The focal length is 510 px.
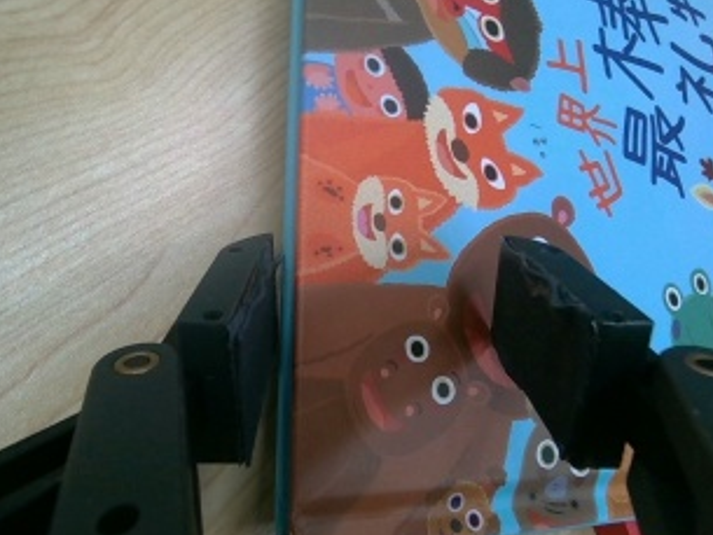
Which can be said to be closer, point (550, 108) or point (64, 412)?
point (64, 412)

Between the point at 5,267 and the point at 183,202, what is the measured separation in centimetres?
3.5

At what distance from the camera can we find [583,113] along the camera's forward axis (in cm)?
14.0

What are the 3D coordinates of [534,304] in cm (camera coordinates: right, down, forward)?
(2.8, 0.6, 8.1)

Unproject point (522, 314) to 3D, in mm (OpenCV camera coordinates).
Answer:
(27, 8, 85)

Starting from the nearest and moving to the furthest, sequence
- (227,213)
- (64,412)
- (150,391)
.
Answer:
1. (150,391)
2. (64,412)
3. (227,213)

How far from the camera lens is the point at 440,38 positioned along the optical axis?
0.399 feet

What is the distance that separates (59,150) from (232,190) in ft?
0.115

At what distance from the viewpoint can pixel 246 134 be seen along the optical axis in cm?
11.7

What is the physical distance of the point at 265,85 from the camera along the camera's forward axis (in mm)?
122

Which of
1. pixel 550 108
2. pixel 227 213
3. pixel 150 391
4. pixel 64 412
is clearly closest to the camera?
pixel 150 391

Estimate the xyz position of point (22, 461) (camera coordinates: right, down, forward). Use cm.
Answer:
(-4.3, 2.5, 6.3)

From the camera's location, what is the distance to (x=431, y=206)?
0.110 m

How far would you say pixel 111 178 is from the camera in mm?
101

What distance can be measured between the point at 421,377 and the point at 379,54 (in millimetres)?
70

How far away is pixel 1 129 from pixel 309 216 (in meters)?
0.062

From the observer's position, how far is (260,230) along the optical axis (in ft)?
0.373

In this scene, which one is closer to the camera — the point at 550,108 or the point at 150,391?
the point at 150,391

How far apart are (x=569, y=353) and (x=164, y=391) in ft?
0.180

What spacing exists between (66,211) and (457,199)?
81mm

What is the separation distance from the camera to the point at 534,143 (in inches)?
5.06

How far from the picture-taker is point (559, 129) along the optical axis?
13.4 centimetres

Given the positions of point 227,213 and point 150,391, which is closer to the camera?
point 150,391
